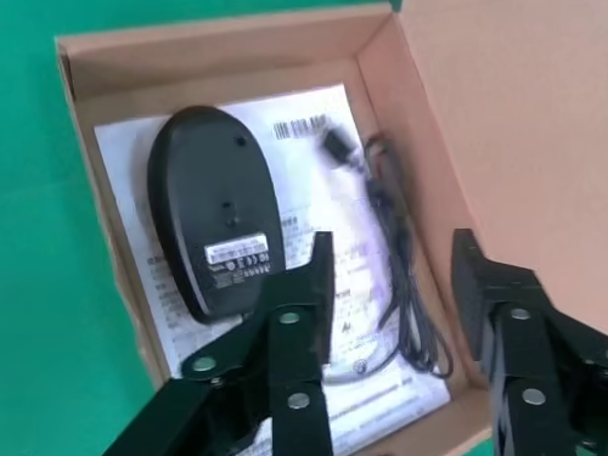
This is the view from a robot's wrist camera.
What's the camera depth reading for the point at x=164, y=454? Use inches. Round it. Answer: 4 inches
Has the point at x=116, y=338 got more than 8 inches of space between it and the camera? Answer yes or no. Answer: Yes
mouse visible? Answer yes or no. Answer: Yes
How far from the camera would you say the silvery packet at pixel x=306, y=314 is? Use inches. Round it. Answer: No silvery packet visible
